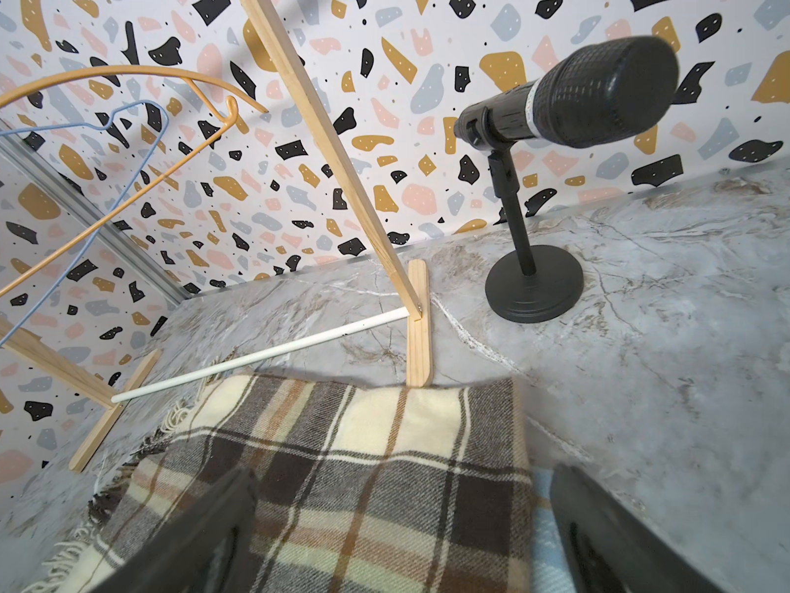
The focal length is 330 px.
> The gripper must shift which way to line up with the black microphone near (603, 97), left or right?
Right
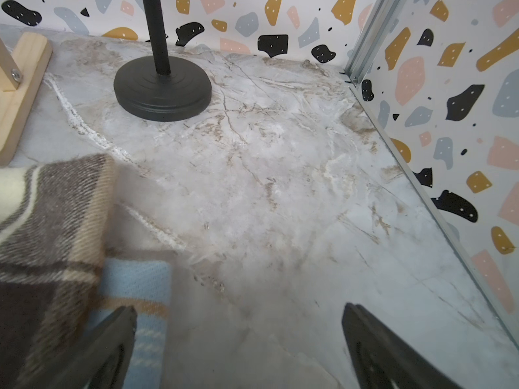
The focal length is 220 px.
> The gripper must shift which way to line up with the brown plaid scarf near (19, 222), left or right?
Left
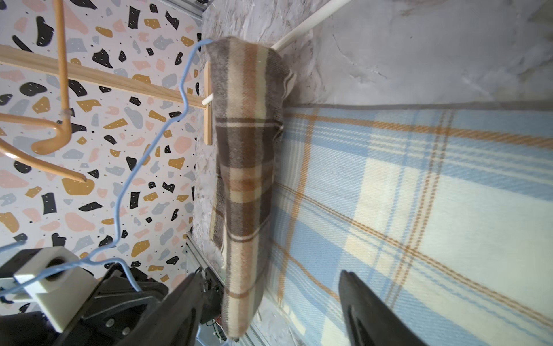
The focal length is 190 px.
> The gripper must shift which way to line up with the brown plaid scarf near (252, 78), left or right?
Left
